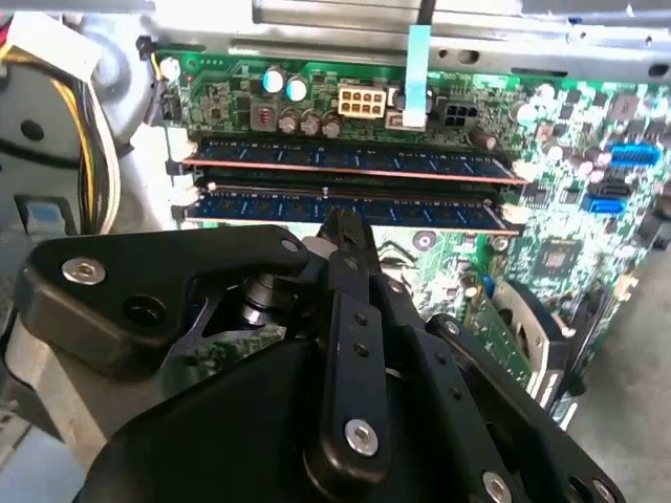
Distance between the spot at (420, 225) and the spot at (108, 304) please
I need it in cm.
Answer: 12.9 cm
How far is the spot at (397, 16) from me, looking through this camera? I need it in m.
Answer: 0.175 m
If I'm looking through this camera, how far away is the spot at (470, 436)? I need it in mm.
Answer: 71 mm
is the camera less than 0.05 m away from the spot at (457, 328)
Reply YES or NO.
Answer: NO
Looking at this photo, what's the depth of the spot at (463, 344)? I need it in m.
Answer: 0.108 m
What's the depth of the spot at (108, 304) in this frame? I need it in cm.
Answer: 6.5 cm
